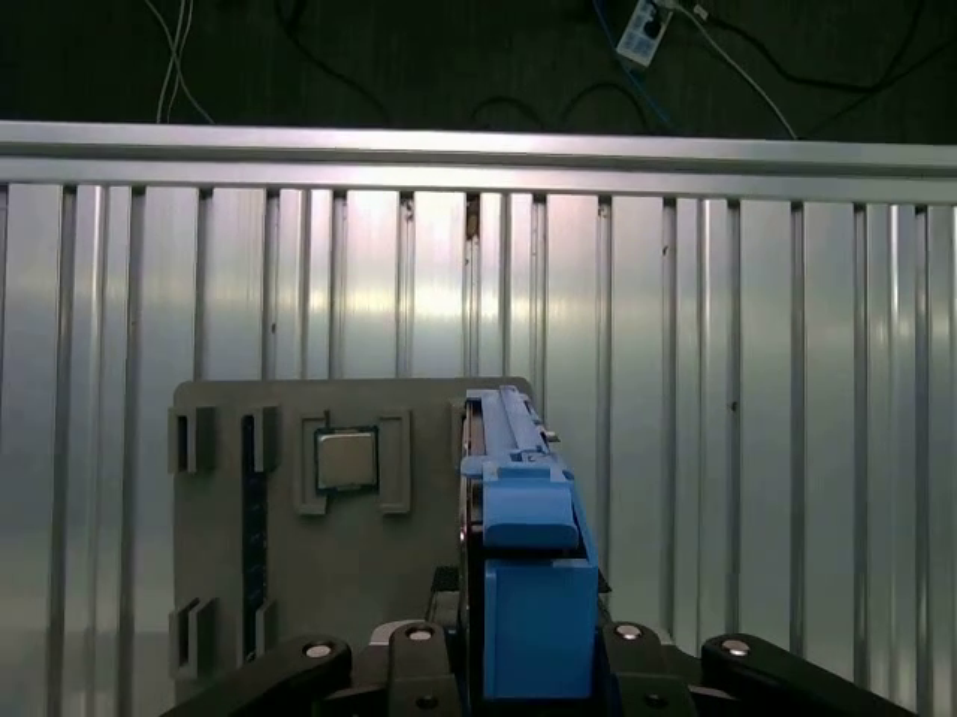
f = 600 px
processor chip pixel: [347, 459]
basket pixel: not found
